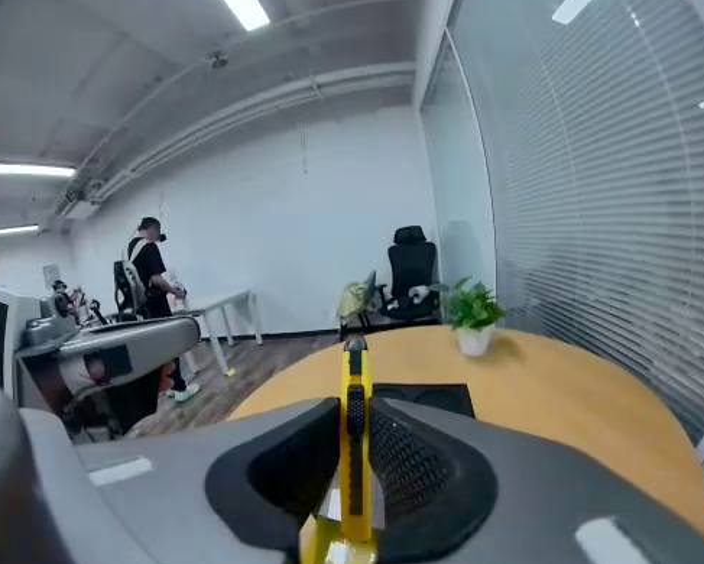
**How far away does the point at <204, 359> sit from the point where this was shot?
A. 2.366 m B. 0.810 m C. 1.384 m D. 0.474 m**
A

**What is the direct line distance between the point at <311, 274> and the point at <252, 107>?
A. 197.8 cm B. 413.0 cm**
A

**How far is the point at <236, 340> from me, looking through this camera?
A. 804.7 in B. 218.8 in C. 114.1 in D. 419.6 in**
C

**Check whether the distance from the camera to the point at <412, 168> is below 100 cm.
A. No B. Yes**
A

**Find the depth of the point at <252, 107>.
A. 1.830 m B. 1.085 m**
A

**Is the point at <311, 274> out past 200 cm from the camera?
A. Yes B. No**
A

